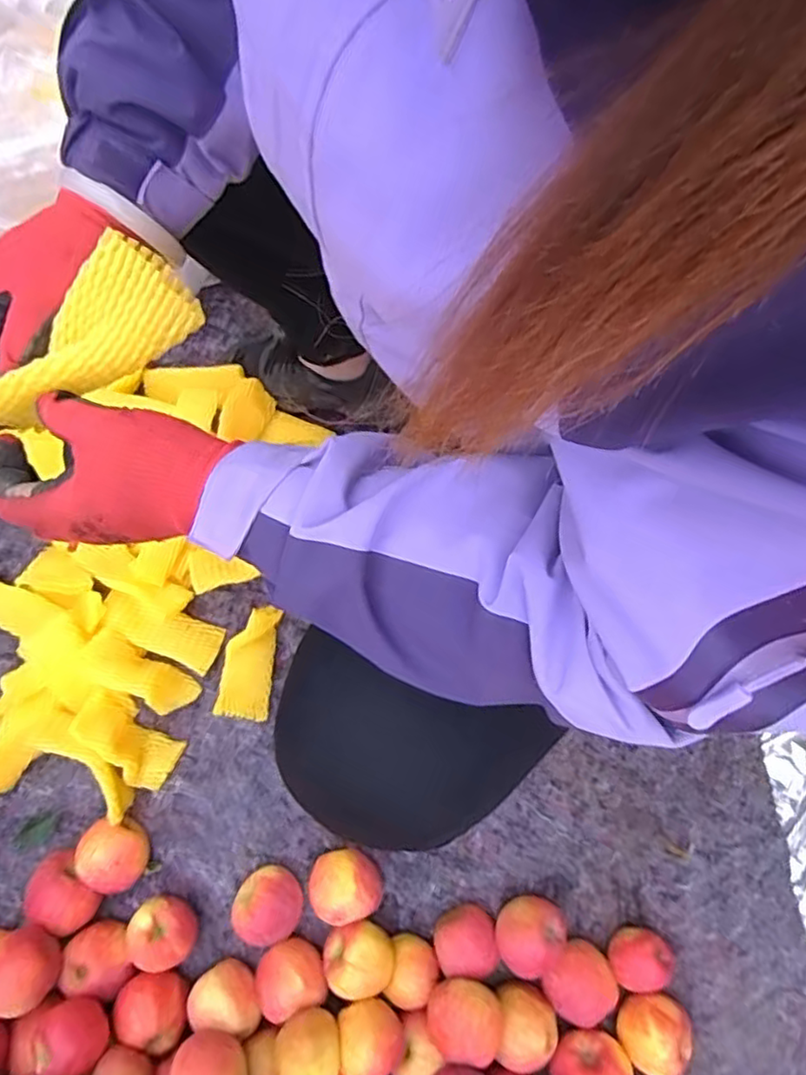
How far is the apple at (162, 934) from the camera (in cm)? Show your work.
Endpoints: (162, 895), (162, 972)
True size ≈ 8.7 cm
Size in pixels = 972 - 895 = 77 px
Focal length ≈ 640 px
Depth = focal length · true size / size in pixels = 640 · 8.7 / 77 = 72.3 cm
